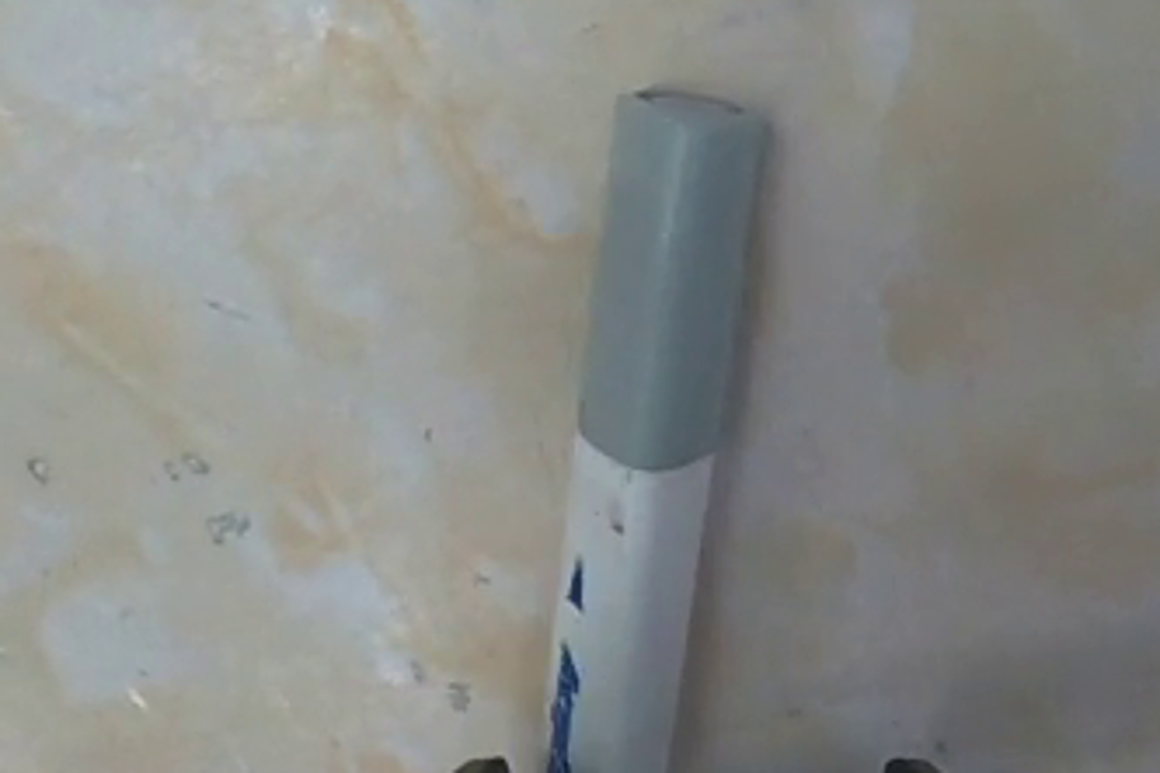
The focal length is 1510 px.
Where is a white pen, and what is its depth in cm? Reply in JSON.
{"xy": [691, 141], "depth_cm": 12.4}
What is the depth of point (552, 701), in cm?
15.1
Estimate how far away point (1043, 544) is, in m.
0.143
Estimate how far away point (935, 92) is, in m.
0.127
